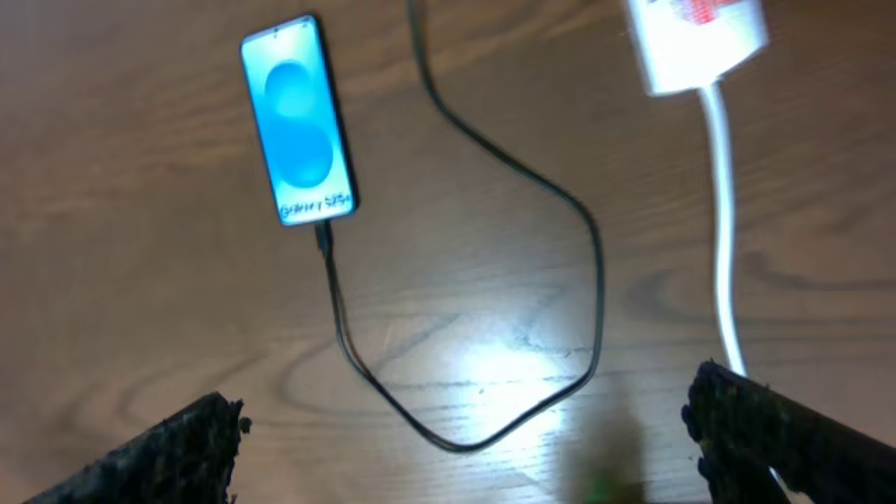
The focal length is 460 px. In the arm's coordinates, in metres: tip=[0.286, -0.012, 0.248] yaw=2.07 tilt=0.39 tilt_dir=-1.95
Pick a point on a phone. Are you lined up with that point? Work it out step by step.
Phone: pixel (284, 53)
Spot straight below the gripper: (532, 253)
Offset right in the picture ≈ -0.193 m
Offset up in the picture ≈ 0.151 m
Picture right, in the arm's axes = (cos(yaw), sin(yaw)) = (cos(2.07), sin(2.07)) = (-0.479, 0.878)
Picture up, in the arm's axes = (-sin(yaw), cos(yaw)) = (-0.878, -0.479)
Move = offset right × picture right + offset up × picture up = -0.193 × (-0.479, 0.878) + 0.151 × (-0.878, -0.479) = (-0.040, -0.242) m
Goal = tip + move = (0.286, -0.012) + (-0.040, -0.242) = (0.246, -0.254) m
Length of the move = √((-0.040)² + (-0.242)²) = 0.245 m
Lined up (within 0.02 m)? 0.245 ≥ 0.02, so no
